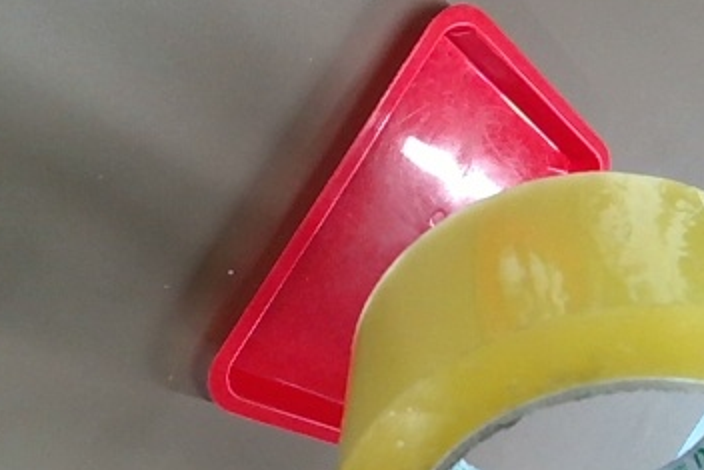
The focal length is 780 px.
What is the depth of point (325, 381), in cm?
64.2
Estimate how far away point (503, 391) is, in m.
0.124
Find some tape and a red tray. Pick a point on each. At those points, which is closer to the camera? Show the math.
Tape: pixel (583, 309), depth: about 11.9 cm
Red tray: pixel (471, 123), depth: about 63.7 cm
Compare the depths: 11.9 < 63.7
Answer: tape
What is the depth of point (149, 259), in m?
0.508
